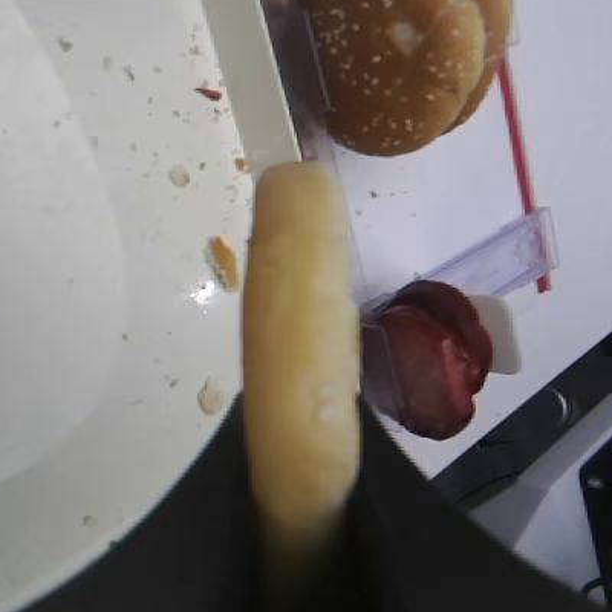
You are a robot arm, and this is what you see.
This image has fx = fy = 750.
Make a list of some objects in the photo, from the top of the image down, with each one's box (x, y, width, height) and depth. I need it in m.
- red meat slice: [392, 280, 101, 113], 0.316 m
- red meat slice: [376, 306, 104, 133], 0.299 m

